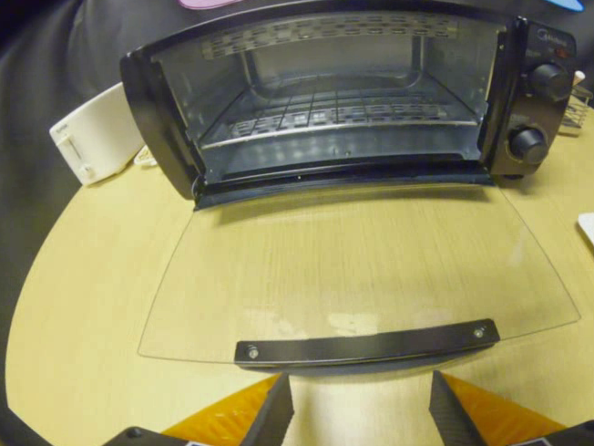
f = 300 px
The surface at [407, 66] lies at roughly 35 centimeters from the camera.
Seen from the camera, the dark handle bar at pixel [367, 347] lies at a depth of 15 centimeters.
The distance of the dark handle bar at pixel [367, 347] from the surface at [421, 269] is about 8 centimeters.
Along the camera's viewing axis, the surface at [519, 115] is 17 centimeters out.
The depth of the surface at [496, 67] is 16 centimeters.
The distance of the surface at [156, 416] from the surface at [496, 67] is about 38 centimeters.
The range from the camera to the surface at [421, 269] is 19 centimeters.
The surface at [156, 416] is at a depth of 15 centimeters.
